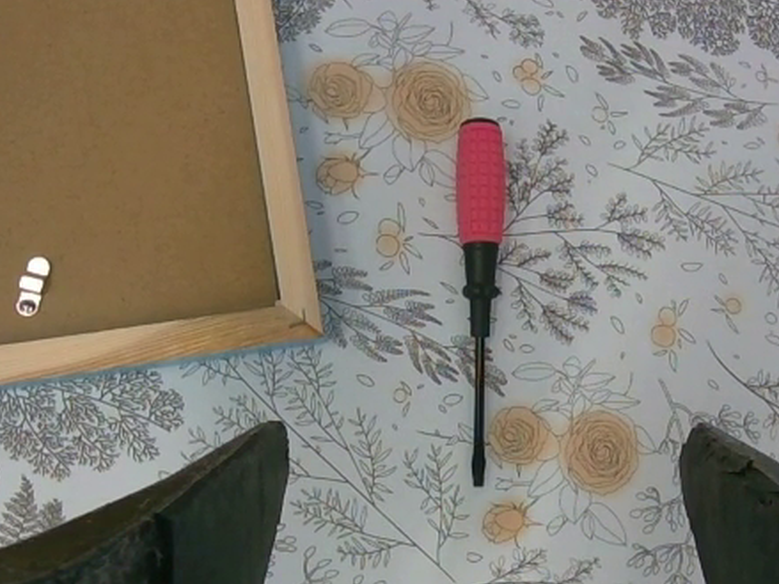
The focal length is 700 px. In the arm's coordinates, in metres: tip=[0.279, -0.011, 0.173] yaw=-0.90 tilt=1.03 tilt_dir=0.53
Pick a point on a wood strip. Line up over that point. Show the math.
Wood strip: at (291, 222)
Spot straight below the gripper: (399, 446)
Error right in the picture ≈ -0.048 m
Error up in the picture ≈ 0.091 m
Picture right, in the arm's axes = (cos(yaw), sin(yaw)) = (cos(-0.90), sin(-0.90)) = (0.622, -0.783)
Picture up, in the arm's axes = (-sin(yaw), cos(yaw)) = (0.783, 0.622)
Move = error right × picture right + error up × picture up = -0.048 × (0.622, -0.783) + 0.091 × (0.783, 0.622) = (0.041, 0.094) m
Target = tip + move = (0.279, -0.011) + (0.041, 0.094) = (0.320, 0.083) m
Distance to move = √(0.041² + 0.094²) = 0.103 m
Lined up to begin with (within 0.02 m)? 0.103 ≥ 0.02, so no
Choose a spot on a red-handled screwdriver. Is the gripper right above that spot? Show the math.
Red-handled screwdriver: at (481, 169)
Spot straight below the gripper: (399, 446)
Error right in the picture ≈ 0.031 m
Error up in the picture ≈ 0.120 m
Picture right, in the arm's axes = (cos(yaw), sin(yaw)) = (cos(-0.90), sin(-0.90)) = (0.622, -0.783)
Picture up, in the arm's axes = (-sin(yaw), cos(yaw)) = (0.783, 0.622)
Move = error right × picture right + error up × picture up = 0.031 × (0.622, -0.783) + 0.120 × (0.783, 0.622) = (0.113, 0.050) m
Target = tip + move = (0.279, -0.011) + (0.113, 0.050) = (0.392, 0.039) m
Distance to move = √(0.113² + 0.050²) = 0.124 m
Lined up (within 0.02 m)? 0.124 ≥ 0.02, so no
